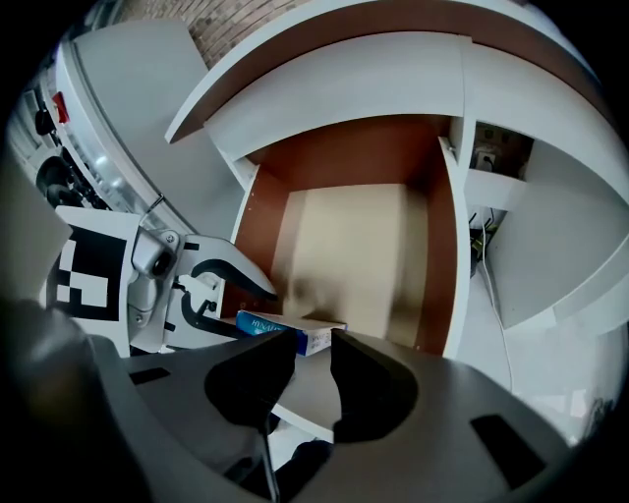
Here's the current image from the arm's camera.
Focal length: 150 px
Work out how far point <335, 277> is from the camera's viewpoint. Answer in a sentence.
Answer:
The z-distance from the camera to point <335, 277> is 9.8 in.
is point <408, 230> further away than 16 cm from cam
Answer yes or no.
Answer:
yes
